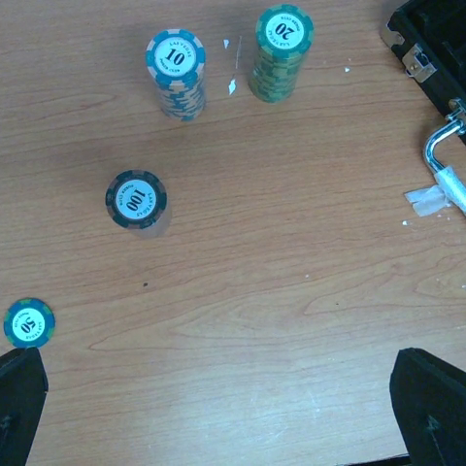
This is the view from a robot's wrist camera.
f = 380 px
[request] How long do you think the silver latch seen at 416,62 is?
a) 1 centimeter
b) 3 centimeters
[reply] b
[request] Compute the depth of the silver latch seen at 416,62 in camera coordinates.
a) 55 centimeters
b) 102 centimeters
c) 30 centimeters
d) 16 centimeters
[reply] c
[request] What distance separates the blue chip seen at 30,319 from the camera?
a) 30 centimeters
b) 48 centimeters
[reply] a
